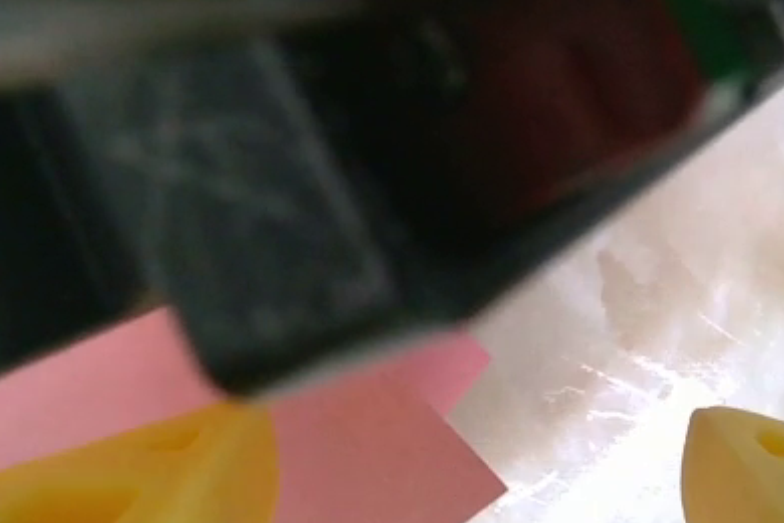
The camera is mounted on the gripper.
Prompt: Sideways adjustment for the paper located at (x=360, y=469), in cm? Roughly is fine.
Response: Maybe 2 cm to the left.

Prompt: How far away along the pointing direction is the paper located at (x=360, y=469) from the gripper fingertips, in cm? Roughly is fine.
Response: Close to 3 cm.

